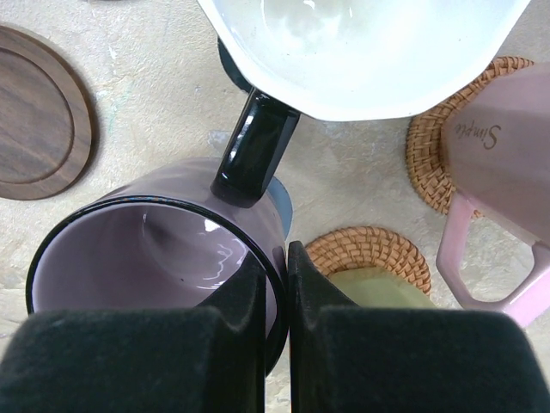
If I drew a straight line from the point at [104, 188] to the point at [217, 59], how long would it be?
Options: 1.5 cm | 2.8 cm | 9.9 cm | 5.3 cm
9.9 cm

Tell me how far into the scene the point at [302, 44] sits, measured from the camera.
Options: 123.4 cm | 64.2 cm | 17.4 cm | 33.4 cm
17.4 cm

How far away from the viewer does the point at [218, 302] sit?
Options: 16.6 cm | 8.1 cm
8.1 cm

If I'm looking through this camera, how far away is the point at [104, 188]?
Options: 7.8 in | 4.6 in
7.8 in

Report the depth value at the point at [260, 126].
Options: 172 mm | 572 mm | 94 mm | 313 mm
94 mm

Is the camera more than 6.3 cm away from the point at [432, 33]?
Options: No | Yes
Yes

